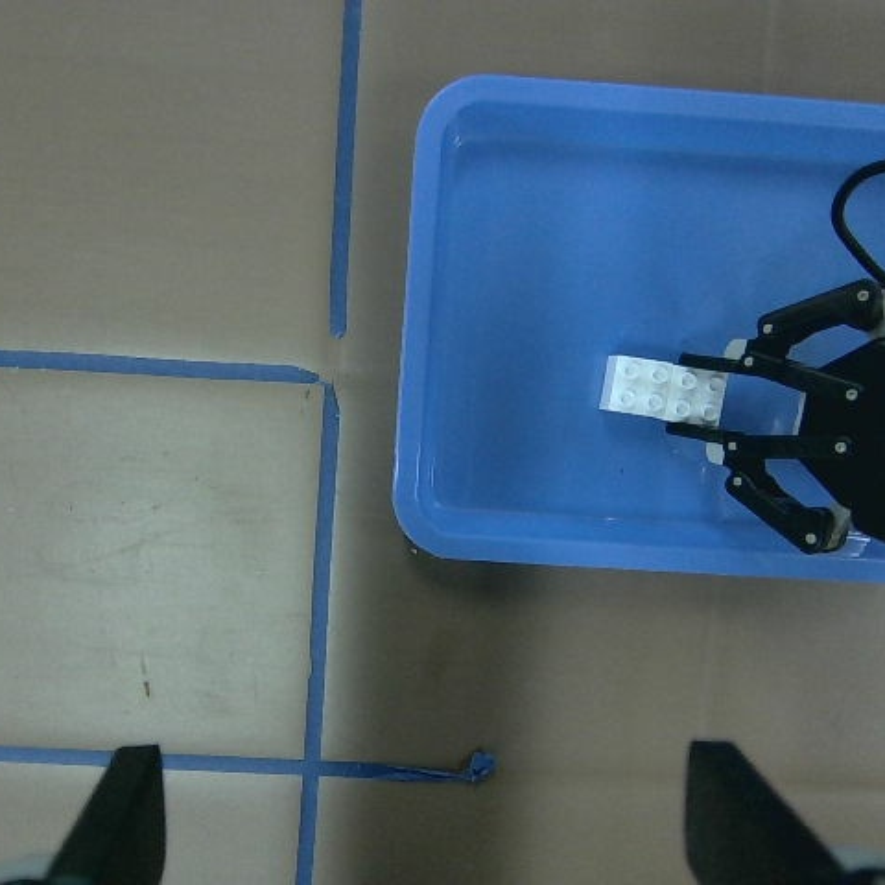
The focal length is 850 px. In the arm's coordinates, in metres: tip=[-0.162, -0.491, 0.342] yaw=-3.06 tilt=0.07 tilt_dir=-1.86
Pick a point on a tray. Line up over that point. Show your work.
Tray: at (404, 369)
Spot straight below the gripper: (373, 517)
Gap right in the picture ~ 0.018 m
Gap up in the picture ~ 0.085 m
Picture right, in the arm's axes = (cos(yaw), sin(yaw)) = (cos(-3.06), sin(-3.06)) = (-0.997, -0.082)
Picture up, in the arm's axes = (-sin(yaw), cos(yaw)) = (0.082, -0.997)
Move = gap right * picture right + gap up * picture up = 0.018 * (-0.997, -0.082) + 0.085 * (0.082, -0.997) = (-0.011, -0.086) m
New position = tip + move = (-0.162, -0.491) + (-0.011, -0.086) = (-0.173, -0.577) m
Distance to move = sqrt((-0.011)**2 + (-0.086)**2) = 0.087 m
Lined up before moving (within 0.02 m)? 0.087 >= 0.02, so no
